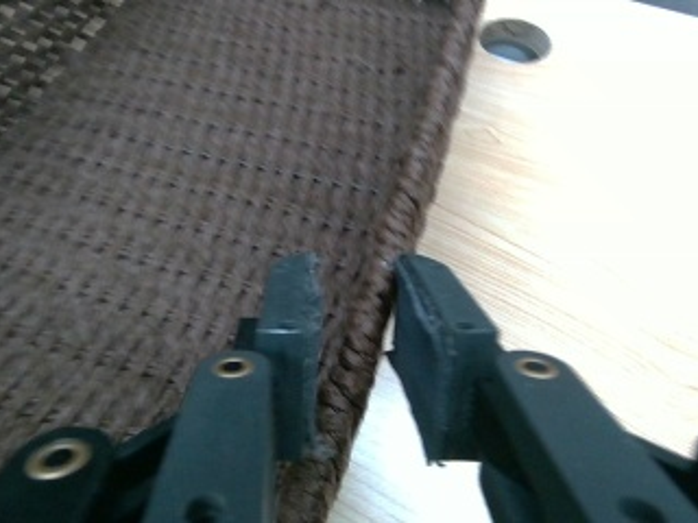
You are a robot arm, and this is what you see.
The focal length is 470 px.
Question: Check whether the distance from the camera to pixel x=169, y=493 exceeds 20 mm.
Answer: yes

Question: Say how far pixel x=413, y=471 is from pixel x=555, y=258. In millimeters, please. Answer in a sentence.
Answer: The distance is about 132 mm.

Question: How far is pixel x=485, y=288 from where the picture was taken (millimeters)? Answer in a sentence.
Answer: The depth is 243 mm.

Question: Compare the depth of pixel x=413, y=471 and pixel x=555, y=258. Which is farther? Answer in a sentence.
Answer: The more distant is pixel x=555, y=258.

